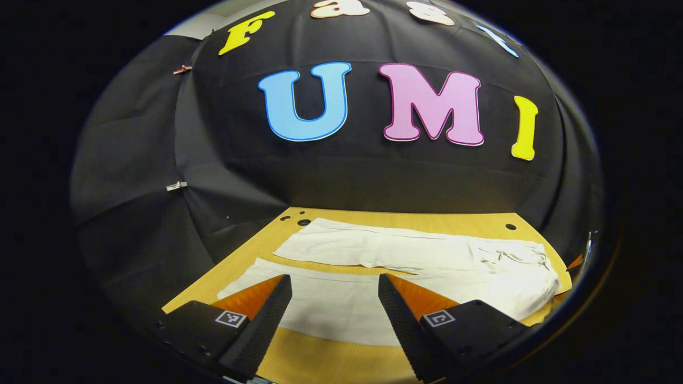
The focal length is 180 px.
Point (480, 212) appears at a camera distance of 59 cm.
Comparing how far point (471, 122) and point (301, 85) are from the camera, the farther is point (301, 85).
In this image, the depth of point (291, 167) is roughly 67 cm.
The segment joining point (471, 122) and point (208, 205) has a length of 113 cm.
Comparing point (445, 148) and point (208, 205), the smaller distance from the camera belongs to point (445, 148).
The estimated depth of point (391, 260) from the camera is 44 cm.
